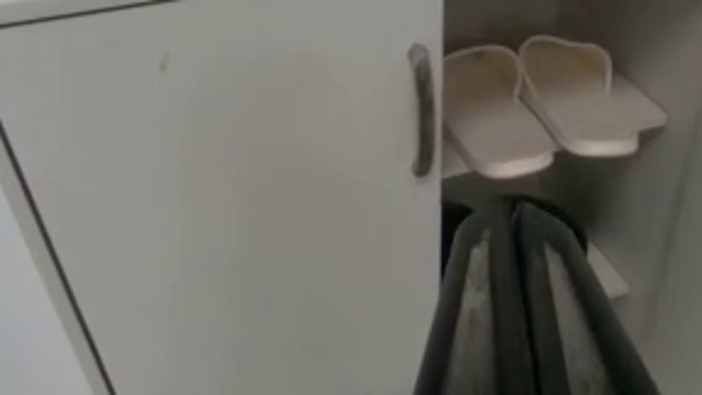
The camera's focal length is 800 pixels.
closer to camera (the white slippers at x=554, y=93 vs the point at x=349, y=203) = point at x=349, y=203
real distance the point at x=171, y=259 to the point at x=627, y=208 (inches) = 17.3
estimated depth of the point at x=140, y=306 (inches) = 18.6
